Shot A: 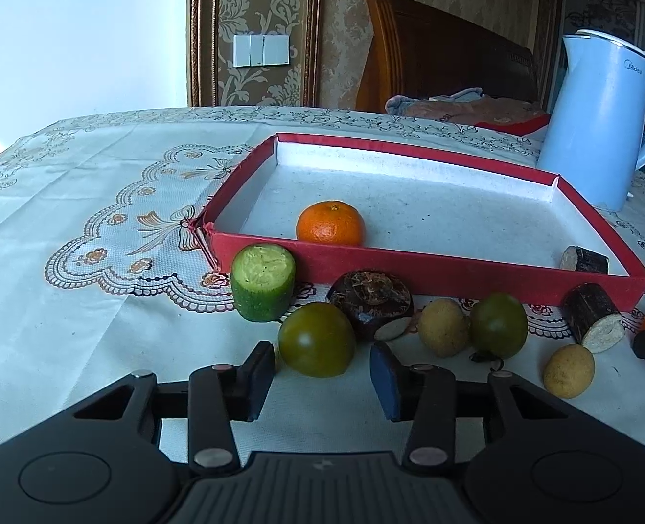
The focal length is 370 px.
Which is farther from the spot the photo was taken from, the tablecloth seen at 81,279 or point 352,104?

point 352,104

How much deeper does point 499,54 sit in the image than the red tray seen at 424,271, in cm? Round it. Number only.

146

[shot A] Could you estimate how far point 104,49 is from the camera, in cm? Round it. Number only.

64

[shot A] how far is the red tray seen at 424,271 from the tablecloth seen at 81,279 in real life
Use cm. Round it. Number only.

22

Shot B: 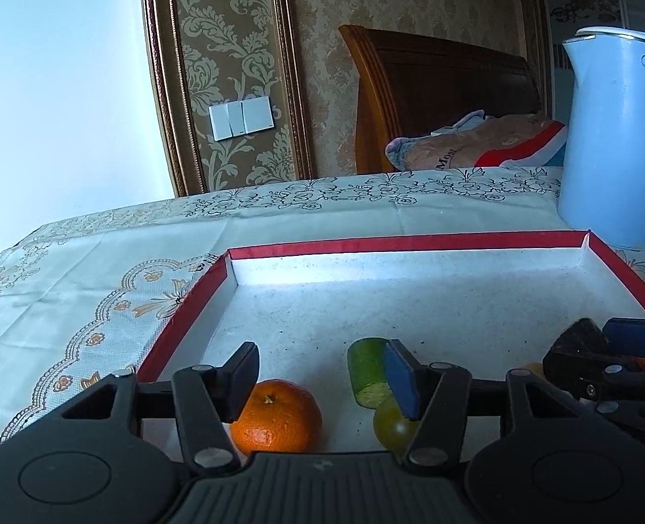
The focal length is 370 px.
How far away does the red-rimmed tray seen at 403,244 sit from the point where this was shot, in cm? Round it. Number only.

28

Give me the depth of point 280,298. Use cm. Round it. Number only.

28

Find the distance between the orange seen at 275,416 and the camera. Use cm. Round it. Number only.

15

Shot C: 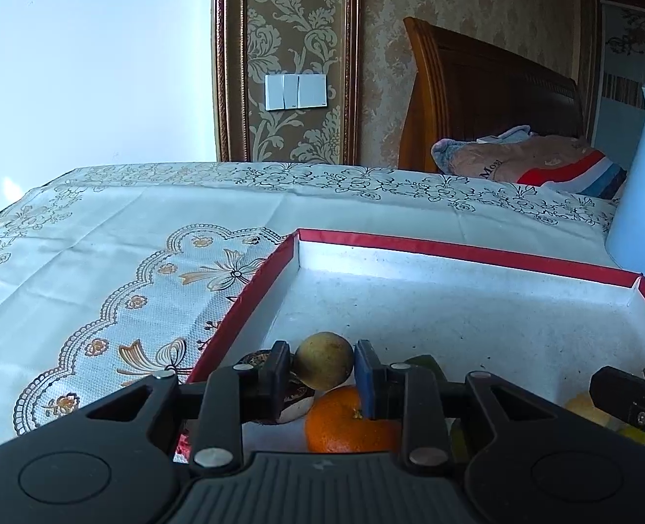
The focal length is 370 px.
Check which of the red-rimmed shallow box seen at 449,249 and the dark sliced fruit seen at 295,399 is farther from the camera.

red-rimmed shallow box

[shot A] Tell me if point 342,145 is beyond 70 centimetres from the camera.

no

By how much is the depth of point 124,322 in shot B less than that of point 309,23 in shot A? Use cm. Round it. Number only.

63

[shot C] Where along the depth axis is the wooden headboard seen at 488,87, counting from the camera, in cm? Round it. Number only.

121

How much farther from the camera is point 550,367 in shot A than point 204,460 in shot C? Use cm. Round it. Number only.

10

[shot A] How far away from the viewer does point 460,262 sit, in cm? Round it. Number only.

19

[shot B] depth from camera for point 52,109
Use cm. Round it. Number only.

61

